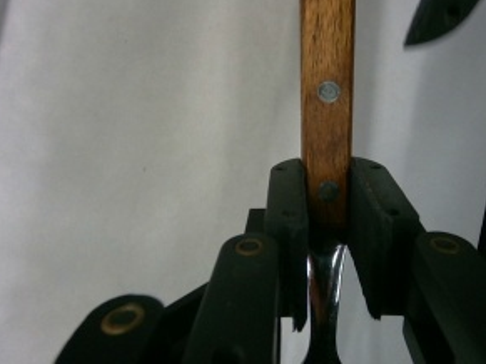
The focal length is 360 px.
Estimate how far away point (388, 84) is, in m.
0.152
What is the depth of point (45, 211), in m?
0.153
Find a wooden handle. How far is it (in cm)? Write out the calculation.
Location: (336, 72)
Endpoints: (301, 101), (351, 101)
Apparent size = 351 - 301 = 50 px
True size ~ 1.2 cm
Depth = focal length * true size / apparent size = 360 * 1.2 / 50 = 8.6 cm
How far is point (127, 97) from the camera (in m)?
0.154
